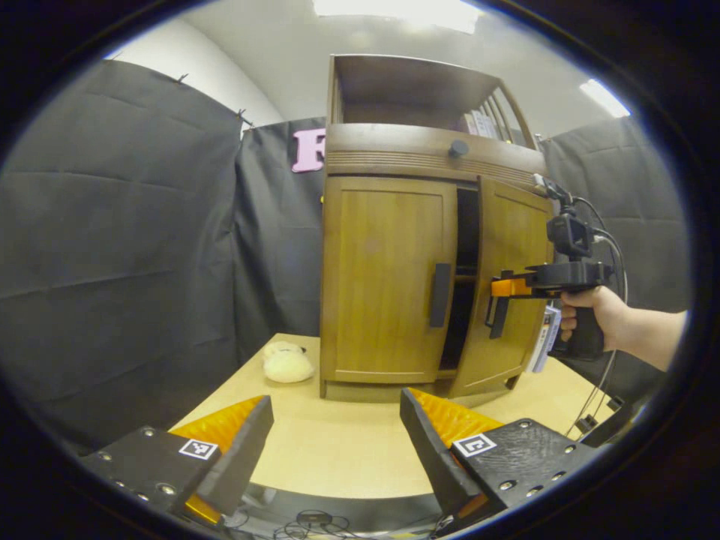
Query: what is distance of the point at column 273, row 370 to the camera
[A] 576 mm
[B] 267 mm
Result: A
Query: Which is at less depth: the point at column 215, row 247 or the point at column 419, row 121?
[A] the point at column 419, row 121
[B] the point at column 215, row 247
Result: A
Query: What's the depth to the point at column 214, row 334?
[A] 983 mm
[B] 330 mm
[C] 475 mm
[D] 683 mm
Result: A
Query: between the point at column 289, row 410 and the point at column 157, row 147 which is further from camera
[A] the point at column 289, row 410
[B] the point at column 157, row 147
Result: B
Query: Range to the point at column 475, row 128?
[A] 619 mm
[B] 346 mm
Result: A
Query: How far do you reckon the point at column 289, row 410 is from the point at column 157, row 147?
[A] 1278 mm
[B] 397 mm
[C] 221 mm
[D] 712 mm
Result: A
